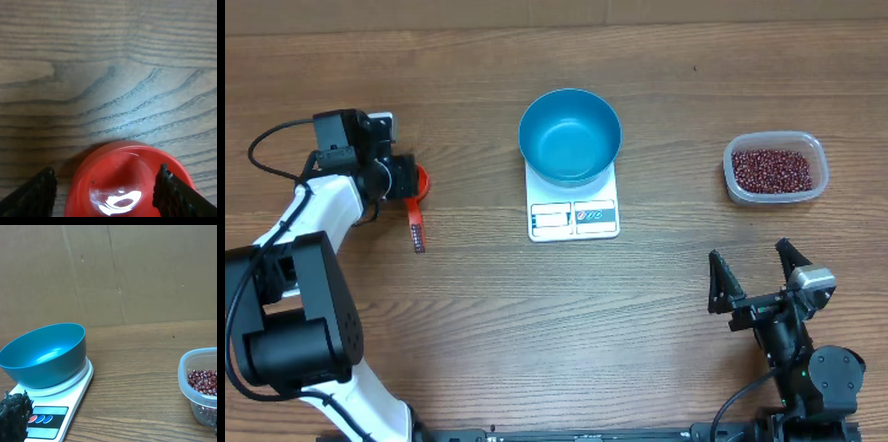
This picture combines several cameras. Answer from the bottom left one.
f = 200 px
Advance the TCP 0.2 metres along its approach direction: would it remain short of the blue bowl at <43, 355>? Yes.
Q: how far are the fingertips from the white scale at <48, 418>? The gap is 273 millimetres.
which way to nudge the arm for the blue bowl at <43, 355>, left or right For the blue bowl at <43, 355>, it's left.
